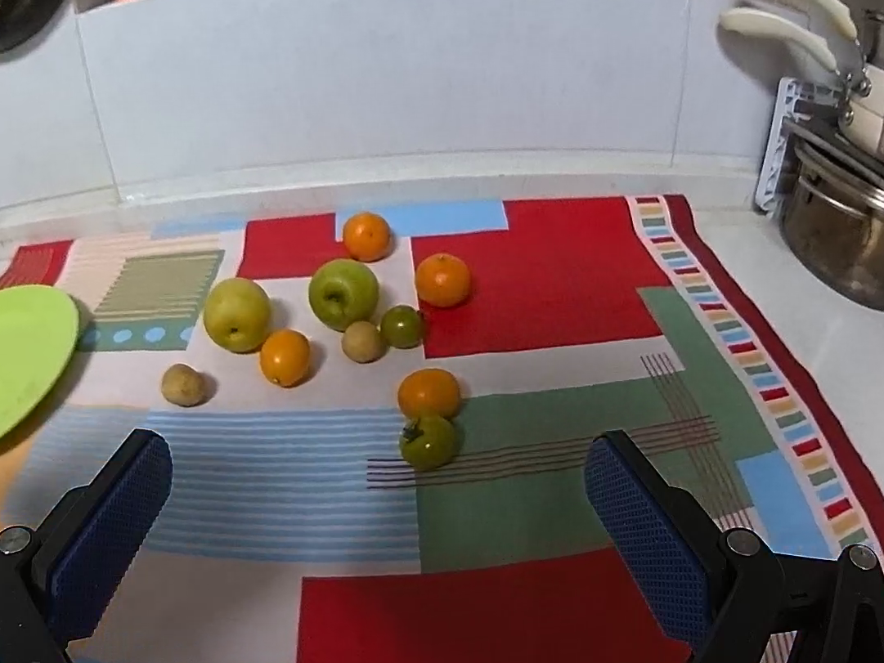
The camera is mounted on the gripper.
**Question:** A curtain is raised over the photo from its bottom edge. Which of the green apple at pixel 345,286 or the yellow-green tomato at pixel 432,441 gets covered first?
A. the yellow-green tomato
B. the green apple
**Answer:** A.

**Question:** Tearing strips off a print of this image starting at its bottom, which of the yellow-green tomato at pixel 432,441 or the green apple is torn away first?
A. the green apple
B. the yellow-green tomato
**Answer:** B.

